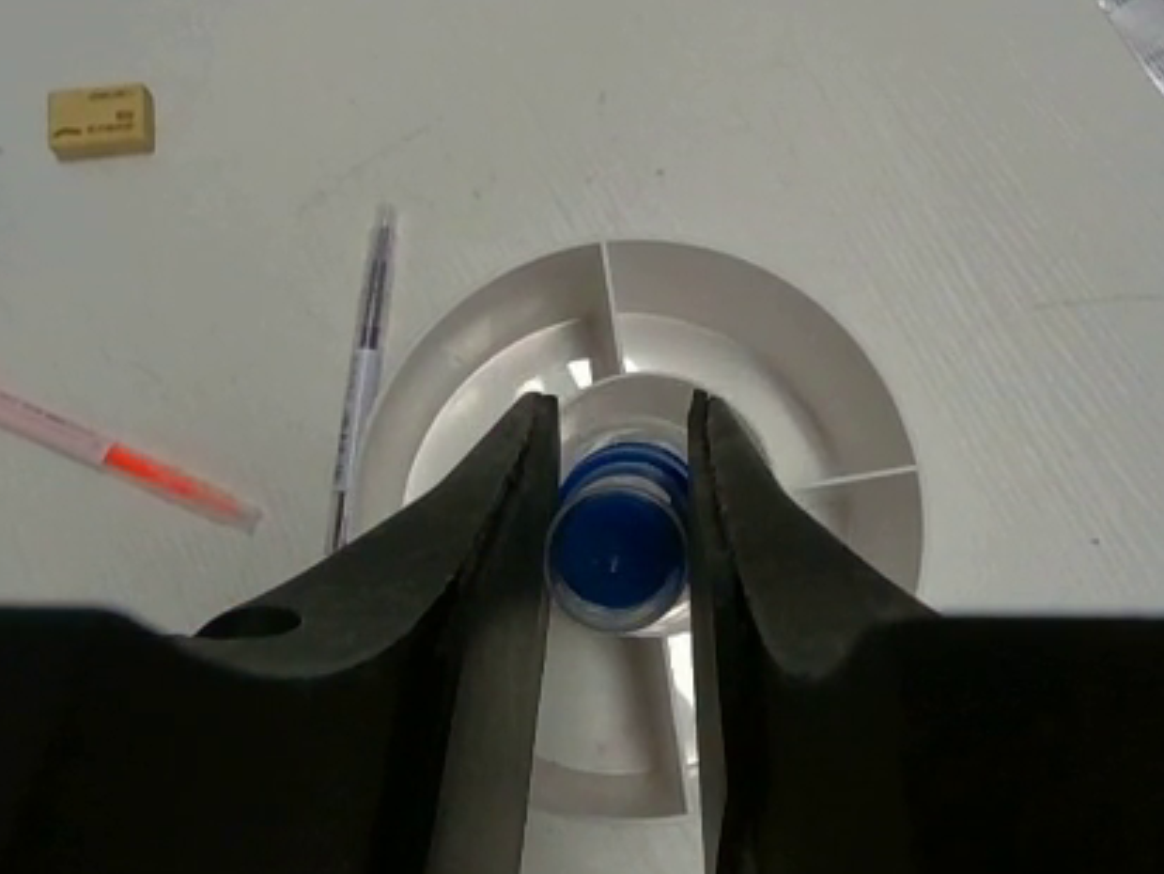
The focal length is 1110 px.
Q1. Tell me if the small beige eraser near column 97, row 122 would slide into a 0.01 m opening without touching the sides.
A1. no

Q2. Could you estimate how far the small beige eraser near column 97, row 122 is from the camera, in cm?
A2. About 38.4 cm from the camera.

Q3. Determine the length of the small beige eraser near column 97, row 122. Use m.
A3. It's about 0.036 m long.

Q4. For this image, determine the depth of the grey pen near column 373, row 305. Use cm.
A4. Somewhere near 38.5 cm.

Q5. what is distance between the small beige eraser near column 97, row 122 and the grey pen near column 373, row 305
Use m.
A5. Approximately 0.116 m.

